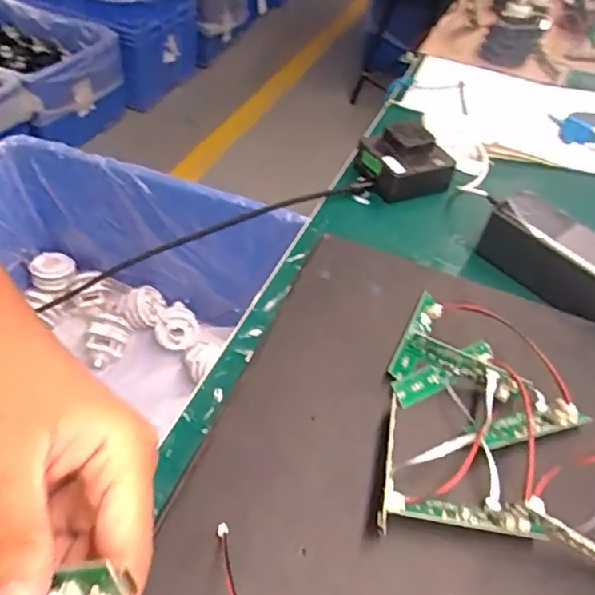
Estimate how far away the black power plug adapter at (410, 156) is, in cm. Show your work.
Edges: (354, 161), (454, 161)
Physical size ≈ 9.8 cm
Apparent size = 454 - 354 = 100 px
Focal length ≈ 560 px
Distance from the camera = focal length * physical size / apparent size = 560 * 9.8 / 100 = 54.9 cm
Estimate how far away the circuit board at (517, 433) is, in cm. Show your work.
Edges: (486, 443), (587, 415)
Physical size ≈ 6.5 cm
Apparent size = sqrt((587 - 486)^2 + (443 - 415)^2) = 105 px
Distance from the camera = focal length * physical size / apparent size = 560 * 6.5 / 105 = 34.7 cm
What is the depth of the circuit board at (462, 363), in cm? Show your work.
Edges: (410, 338), (517, 392)
Physical size ≈ 7.8 cm
Apparent size = sqrt((517 - 410)^2 + (392 - 338)^2) = 120 px
Distance from the camera = focal length * physical size / apparent size = 560 * 7.8 / 120 = 36.4 cm
